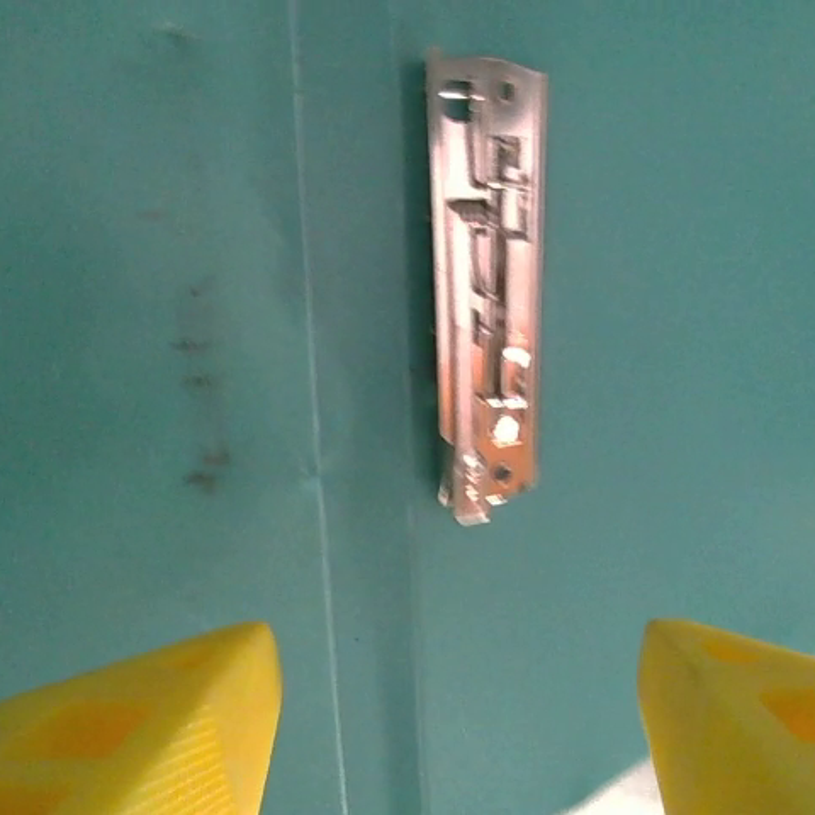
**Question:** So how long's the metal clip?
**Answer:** 4.1 inches.

